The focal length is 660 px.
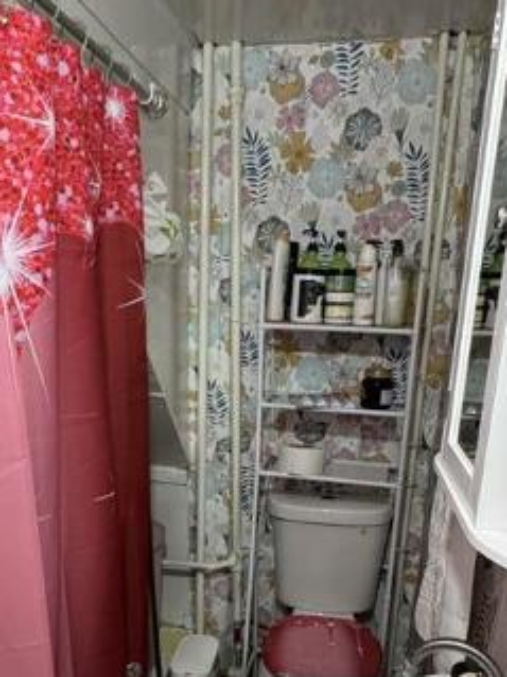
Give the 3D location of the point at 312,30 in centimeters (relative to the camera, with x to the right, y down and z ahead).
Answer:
(16, -85, 222)

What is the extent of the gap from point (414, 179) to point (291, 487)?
107 centimetres

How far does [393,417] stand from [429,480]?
10.4 inches

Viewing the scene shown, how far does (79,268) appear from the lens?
1.39 m

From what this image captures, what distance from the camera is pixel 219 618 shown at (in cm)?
240

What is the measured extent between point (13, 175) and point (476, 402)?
2.72 feet

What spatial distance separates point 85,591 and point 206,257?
1.26 m

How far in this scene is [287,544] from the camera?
214 cm

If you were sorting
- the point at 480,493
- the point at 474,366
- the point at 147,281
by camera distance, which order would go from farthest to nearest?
the point at 147,281
the point at 474,366
the point at 480,493

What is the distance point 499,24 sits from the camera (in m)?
1.21

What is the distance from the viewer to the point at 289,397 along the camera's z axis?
2.34 m

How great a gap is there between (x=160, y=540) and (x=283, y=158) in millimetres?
1364

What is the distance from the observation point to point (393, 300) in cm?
213

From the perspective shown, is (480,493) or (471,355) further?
(471,355)

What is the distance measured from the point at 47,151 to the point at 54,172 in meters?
0.06

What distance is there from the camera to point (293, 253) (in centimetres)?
225

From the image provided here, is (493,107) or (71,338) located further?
(71,338)

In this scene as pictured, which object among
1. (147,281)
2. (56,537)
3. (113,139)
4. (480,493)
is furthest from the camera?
(147,281)

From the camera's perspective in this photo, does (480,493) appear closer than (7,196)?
Yes

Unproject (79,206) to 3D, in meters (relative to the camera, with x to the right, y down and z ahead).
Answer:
(-0.35, -0.24, 1.41)

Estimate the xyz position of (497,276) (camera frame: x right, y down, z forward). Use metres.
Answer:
(0.34, -0.07, 0.99)

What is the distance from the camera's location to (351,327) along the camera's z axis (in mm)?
2109

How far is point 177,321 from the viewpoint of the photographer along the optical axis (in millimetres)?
2249
